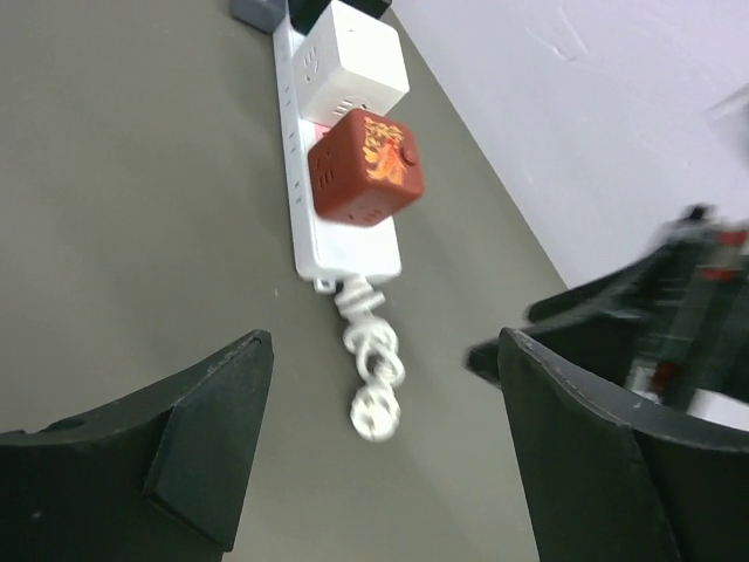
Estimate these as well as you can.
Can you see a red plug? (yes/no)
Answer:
Yes
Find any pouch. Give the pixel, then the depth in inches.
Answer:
I don't see any pouch in this image.
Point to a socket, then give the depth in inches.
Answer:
345,247, 13 inches
